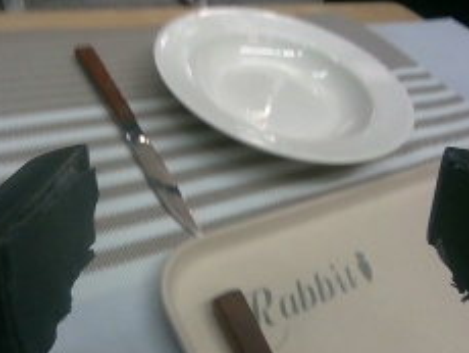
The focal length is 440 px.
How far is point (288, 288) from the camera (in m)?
0.243
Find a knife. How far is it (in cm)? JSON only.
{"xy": [137, 135], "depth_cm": 30.7}
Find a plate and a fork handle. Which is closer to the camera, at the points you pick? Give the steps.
Plate: pixel (284, 82), depth ≈ 39.9 cm
Fork handle: pixel (253, 345), depth ≈ 20.6 cm
Depths: 20.6 < 39.9
Closer: fork handle
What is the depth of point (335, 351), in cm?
22.2
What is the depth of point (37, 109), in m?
0.311
